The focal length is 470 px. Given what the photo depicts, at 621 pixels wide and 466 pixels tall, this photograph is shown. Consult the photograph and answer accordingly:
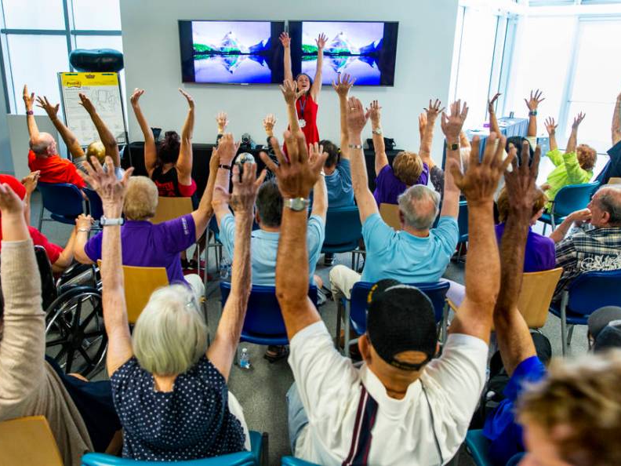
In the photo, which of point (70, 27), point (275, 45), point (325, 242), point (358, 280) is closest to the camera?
point (358, 280)

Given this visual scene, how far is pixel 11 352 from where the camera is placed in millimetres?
1321

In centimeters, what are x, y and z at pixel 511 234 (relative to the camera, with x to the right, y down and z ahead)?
(65, 0, 156)

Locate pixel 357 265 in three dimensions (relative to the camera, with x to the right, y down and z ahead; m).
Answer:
(0.48, 0.33, 4.83)

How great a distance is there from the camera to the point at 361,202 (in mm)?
2687

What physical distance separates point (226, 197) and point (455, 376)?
1593mm

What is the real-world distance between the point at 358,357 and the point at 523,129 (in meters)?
7.62

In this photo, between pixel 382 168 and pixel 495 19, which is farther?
pixel 495 19

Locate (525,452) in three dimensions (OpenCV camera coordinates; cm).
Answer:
(69, 70, 154)

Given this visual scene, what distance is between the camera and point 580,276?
2.82 m

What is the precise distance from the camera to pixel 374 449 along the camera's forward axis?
1.19 metres

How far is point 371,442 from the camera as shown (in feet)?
3.88

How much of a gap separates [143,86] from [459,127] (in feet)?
19.5

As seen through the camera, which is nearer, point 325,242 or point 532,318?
point 532,318

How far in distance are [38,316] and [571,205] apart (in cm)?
488

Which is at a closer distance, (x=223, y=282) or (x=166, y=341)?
(x=166, y=341)

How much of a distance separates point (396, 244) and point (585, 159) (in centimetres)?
344

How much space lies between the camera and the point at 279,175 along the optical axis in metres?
1.35

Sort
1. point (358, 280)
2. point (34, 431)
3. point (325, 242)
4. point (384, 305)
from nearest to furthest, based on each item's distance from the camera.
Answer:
point (384, 305)
point (34, 431)
point (358, 280)
point (325, 242)

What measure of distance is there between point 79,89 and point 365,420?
7.29 m

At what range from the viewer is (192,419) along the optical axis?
1307 mm

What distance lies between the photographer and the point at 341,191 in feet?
13.9

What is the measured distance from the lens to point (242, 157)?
129 inches
